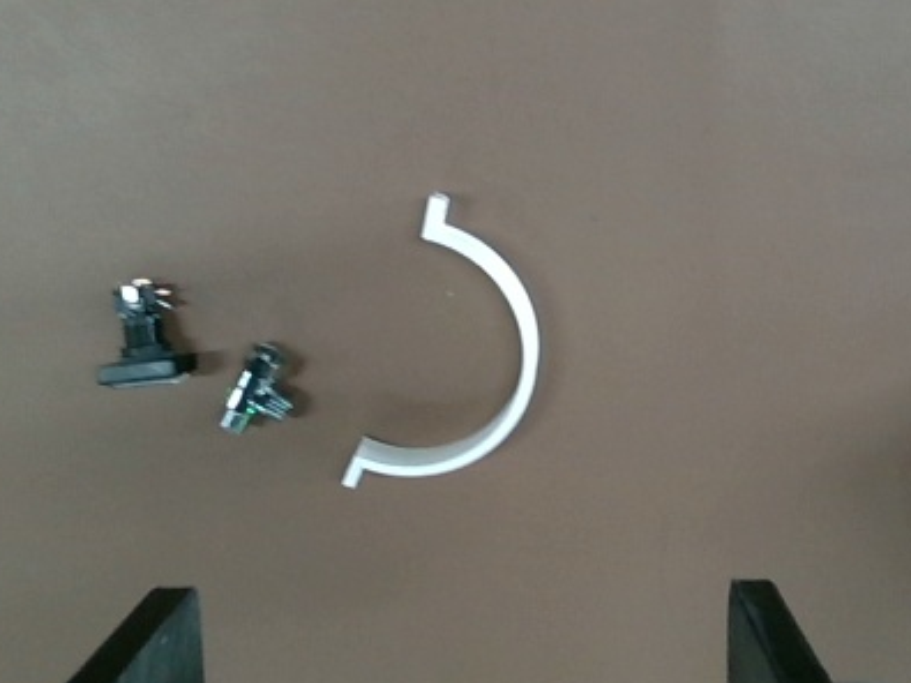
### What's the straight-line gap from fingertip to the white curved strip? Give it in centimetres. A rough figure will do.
41 centimeters

